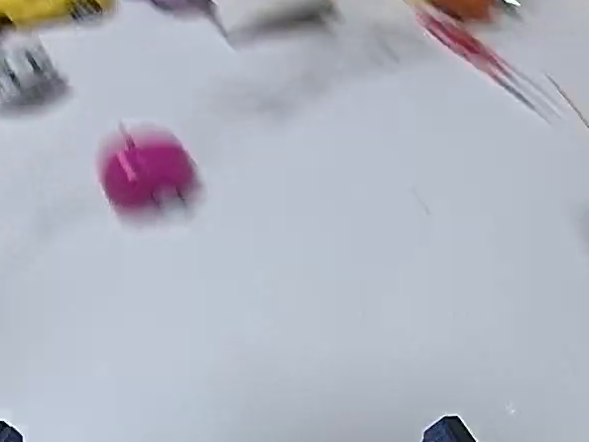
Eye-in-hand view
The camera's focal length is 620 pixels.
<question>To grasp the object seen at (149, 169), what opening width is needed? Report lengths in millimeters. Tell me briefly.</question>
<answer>Roughly 35 mm.</answer>
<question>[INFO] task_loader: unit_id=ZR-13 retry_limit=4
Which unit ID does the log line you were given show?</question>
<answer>ZR-13</answer>
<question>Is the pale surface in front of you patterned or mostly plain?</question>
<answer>It is mostly plain, with a few faint smudges and shadows.</answer>
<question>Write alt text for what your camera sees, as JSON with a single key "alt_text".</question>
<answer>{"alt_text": "A blurry view of a pale surface with a rounded magenta object on the left and several colourful objects along the top edge."}</answer>
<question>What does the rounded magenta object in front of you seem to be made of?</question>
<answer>It looks like shiny plastic, though the blur makes it hard to be certain.</answer>
